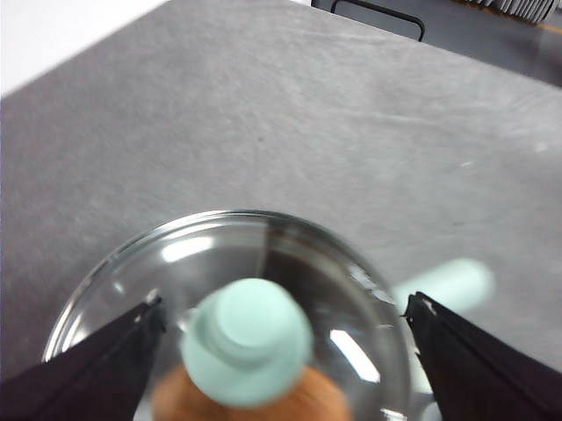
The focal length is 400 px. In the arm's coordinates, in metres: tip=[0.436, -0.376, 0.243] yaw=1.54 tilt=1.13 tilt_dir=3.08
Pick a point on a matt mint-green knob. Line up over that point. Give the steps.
Matt mint-green knob: at (248, 341)
Going straight down, the gripper lands at: (286, 349)
Error right in the image ≈ -0.013 m
Error up in the image ≈ -0.001 m
Image right, in the arm's axes = (cos(yaw), sin(yaw)) = (cos(1.54), sin(1.54)) = (0.031, 1.000)
Image up, in the arm's axes = (-sin(yaw), cos(yaw)) = (-1.000, 0.031)
Move = error right × image right + error up × image up = -0.013 × (0.031, 1.000) + (-0.001) × (-1.000, 0.031) = (0.001, -0.013) m
New position = tip + move = (0.436, -0.376) + (0.001, -0.013) = (0.437, -0.389) m
Distance to move = √(0.001² + (-0.013)²) = 0.013 m
Lined up already (within 0.02 m)? 0.013 < 0.02, so yes
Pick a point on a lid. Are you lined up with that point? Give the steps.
Lid: at (231, 307)
Going straight down, the gripper lands at: (286, 349)
Error right in the image ≈ -0.019 m
Error up in the image ≈ 0.008 m
Image right, in the arm's axes = (cos(yaw), sin(yaw)) = (cos(1.54), sin(1.54)) = (0.031, 1.000)
Image up, in the arm's axes = (-sin(yaw), cos(yaw)) = (-1.000, 0.031)
Move = error right × image right + error up × image up = -0.019 × (0.031, 1.000) + 0.008 × (-1.000, 0.031) = (-0.009, -0.019) m
New position = tip + move = (0.436, -0.376) + (-0.009, -0.019) = (0.427, -0.395) m
Distance to move = √((-0.009)² + (-0.019)²) = 0.021 m
Lined up (within 0.02 m)? 0.021 ≥ 0.02, so no
